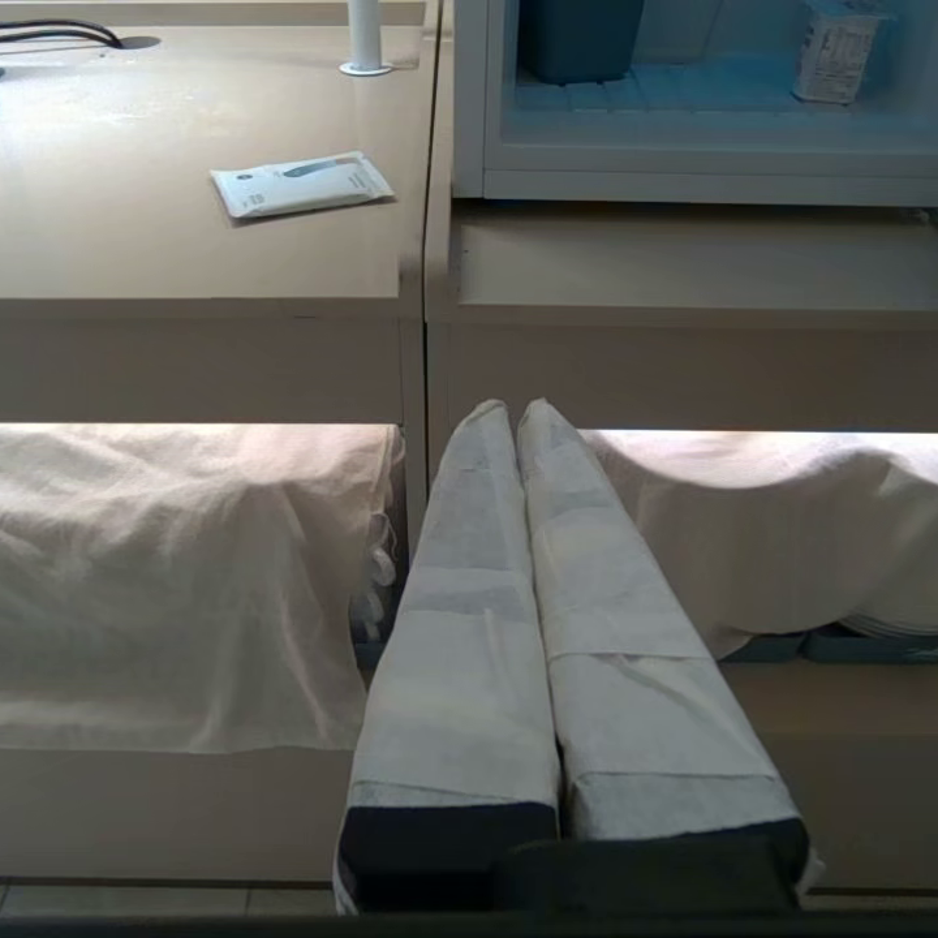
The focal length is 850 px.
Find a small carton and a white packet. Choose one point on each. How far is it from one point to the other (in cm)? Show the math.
Small carton: pixel (835, 54), depth ≈ 61.2 cm
White packet: pixel (300, 184), depth ≈ 63.6 cm
Difference across the image ≈ 40.1 cm
Depth difference = 63.6 - 61.2 = 2.4 cm
Total distance = √(difference across the image² + depth difference²) = √(40.1² + 2.4²) = 40.2 cm
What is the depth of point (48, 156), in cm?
70.5
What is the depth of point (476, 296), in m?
0.528
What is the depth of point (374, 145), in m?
0.714
